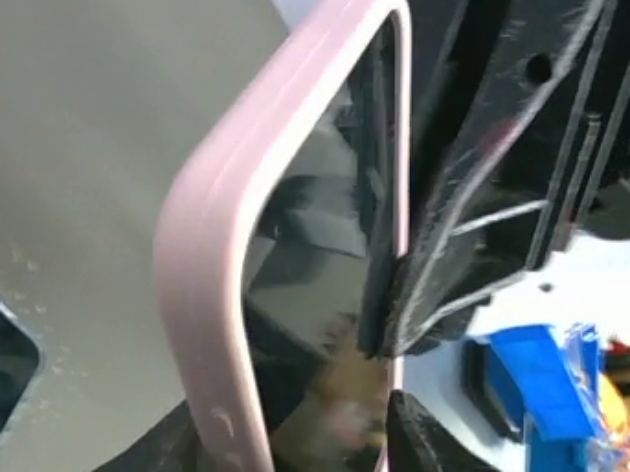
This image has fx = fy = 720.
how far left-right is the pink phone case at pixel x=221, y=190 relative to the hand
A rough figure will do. left by 1 cm
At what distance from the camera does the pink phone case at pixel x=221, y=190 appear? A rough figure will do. roughly 9 cm
